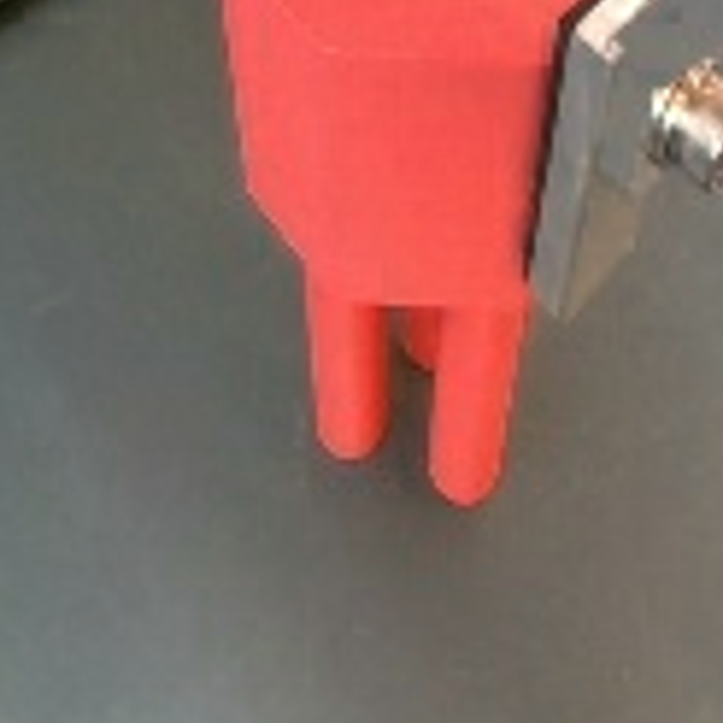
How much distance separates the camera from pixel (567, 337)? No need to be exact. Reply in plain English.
Looking through the camera, pixel (567, 337) is about 22 centimeters away.
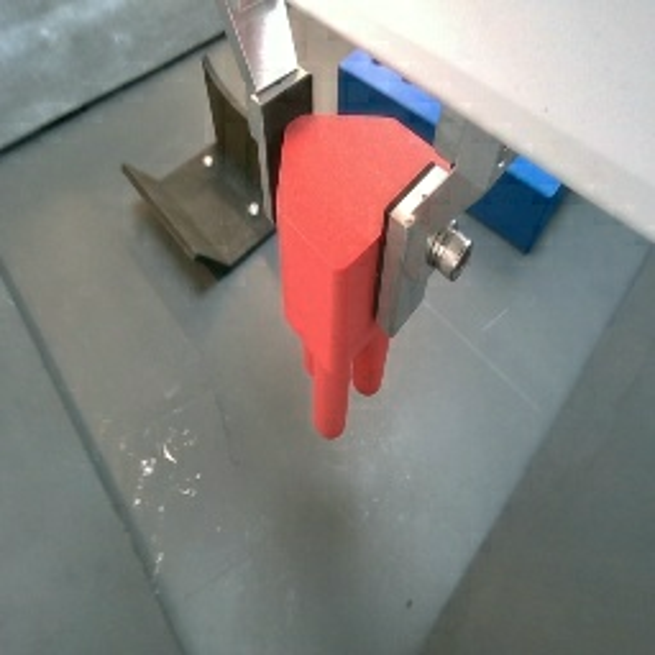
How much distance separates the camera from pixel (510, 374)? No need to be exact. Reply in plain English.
Looking through the camera, pixel (510, 374) is about 30 centimeters away.
